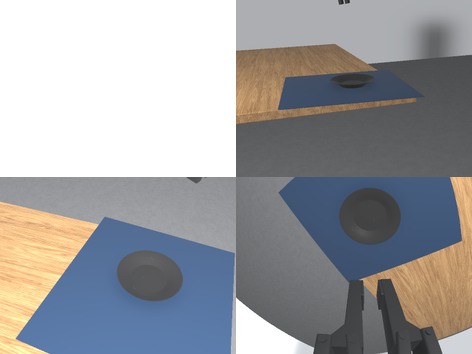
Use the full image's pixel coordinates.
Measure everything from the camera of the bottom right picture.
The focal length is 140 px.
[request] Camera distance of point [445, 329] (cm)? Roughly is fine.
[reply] 78 centimetres
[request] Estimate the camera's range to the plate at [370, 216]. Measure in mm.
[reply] 338 millimetres
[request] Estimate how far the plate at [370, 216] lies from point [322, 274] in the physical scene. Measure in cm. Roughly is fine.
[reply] 152 centimetres
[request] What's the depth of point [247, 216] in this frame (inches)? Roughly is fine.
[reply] 51 inches
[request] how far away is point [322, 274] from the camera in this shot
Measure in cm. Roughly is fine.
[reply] 177 centimetres
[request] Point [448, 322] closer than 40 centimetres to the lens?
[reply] no
